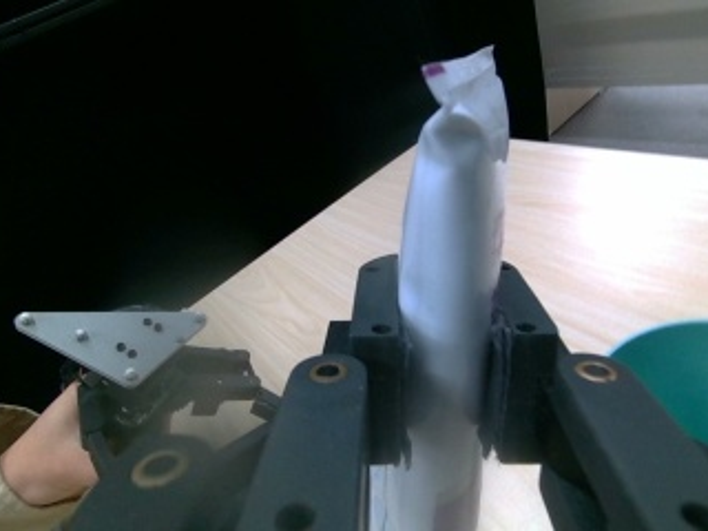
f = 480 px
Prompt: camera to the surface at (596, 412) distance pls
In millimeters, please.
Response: ~61 millimetres

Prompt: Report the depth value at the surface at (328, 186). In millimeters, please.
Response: ~1522 millimetres

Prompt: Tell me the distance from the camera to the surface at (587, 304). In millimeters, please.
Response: ~347 millimetres

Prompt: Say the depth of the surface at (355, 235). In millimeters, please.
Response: ~576 millimetres

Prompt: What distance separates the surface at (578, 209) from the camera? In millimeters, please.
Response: ~438 millimetres

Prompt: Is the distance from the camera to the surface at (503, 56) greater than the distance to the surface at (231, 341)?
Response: yes

